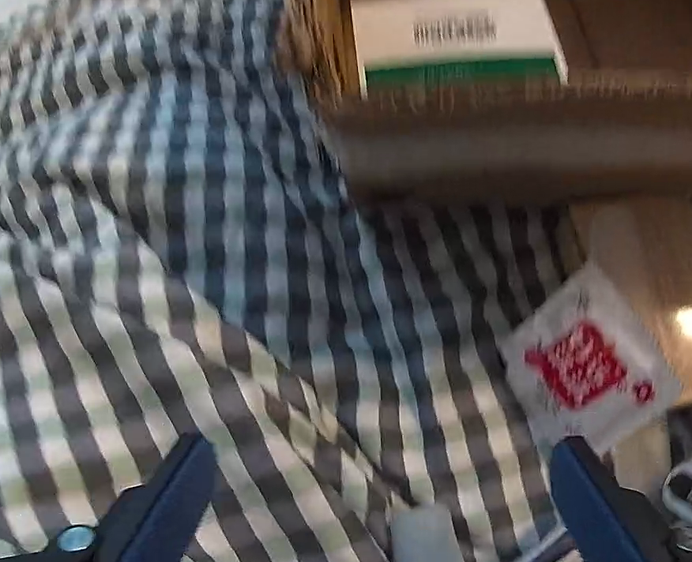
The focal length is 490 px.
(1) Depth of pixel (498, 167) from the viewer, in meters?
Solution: 0.181 meters from the camera.
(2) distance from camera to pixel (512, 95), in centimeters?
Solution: It's 13.1 centimeters away.
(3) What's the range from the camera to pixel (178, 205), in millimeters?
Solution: About 213 millimeters from the camera.
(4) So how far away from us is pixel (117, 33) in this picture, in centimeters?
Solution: The camera is 26.3 centimeters from pixel (117, 33).
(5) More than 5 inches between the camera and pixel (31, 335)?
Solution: Yes.
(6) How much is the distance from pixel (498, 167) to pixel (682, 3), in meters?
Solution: Around 0.244 meters, point to point.
